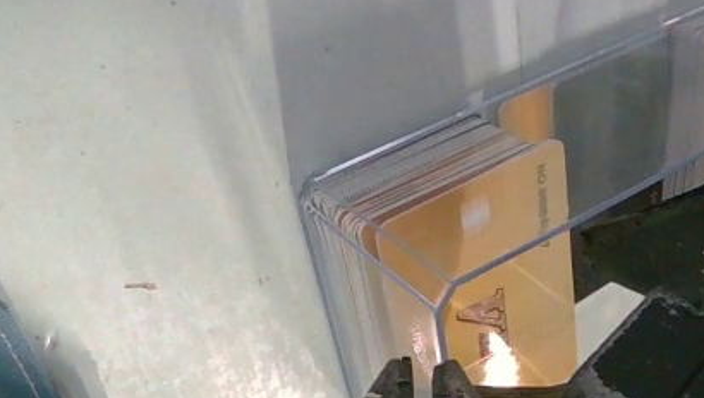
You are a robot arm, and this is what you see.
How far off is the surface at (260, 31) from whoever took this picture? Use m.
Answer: Around 0.171 meters
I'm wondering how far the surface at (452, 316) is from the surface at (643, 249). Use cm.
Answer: Around 6.8 centimeters
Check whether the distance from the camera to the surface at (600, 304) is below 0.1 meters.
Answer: No
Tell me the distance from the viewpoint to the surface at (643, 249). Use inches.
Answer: Around 8.2 inches
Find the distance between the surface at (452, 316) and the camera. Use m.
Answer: Around 0.181 meters
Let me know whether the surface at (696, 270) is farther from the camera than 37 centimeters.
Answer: No
